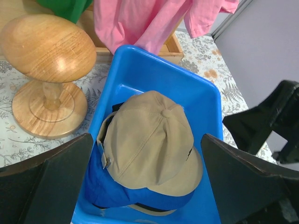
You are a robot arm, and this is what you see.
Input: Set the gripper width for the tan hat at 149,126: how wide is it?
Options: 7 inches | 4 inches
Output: 7 inches
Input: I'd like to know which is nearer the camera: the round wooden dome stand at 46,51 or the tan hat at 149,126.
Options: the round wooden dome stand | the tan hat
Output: the round wooden dome stand
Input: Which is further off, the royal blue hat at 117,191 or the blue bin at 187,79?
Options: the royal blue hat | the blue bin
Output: the blue bin
